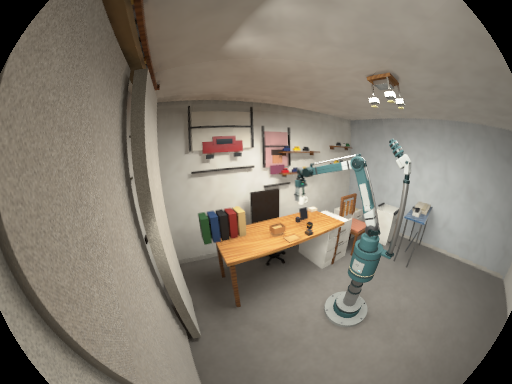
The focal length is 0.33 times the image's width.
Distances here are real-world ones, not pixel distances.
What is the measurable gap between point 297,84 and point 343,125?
253.1cm

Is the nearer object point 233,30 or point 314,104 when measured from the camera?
point 233,30

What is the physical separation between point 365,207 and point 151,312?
169.2cm

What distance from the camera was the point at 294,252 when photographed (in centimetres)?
287.3

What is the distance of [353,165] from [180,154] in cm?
217.6

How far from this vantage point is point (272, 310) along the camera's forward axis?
1676mm

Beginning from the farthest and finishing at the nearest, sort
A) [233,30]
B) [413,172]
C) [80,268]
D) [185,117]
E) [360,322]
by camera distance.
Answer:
[413,172], [185,117], [360,322], [233,30], [80,268]

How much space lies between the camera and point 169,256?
1.109 m

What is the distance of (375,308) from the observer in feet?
4.525

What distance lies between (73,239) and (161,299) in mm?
995

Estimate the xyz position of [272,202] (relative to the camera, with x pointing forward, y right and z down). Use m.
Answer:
(2.783, 0.271, 0.173)

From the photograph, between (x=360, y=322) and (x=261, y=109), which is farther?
(x=261, y=109)

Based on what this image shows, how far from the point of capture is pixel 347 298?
141.7cm

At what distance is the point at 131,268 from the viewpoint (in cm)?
62.0

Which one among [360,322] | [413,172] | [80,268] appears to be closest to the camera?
[80,268]

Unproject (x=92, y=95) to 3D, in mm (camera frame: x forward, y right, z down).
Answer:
(336, -592, -349)

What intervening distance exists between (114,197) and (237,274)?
7.158 ft

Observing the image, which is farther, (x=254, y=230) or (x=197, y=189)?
(x=197, y=189)

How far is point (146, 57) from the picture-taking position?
723mm

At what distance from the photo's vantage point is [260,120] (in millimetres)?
2675

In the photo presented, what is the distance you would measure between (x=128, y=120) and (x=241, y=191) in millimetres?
1993

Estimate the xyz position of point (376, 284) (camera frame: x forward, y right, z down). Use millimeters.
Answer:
(1762, 1737, 1334)

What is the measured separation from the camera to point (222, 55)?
1041mm
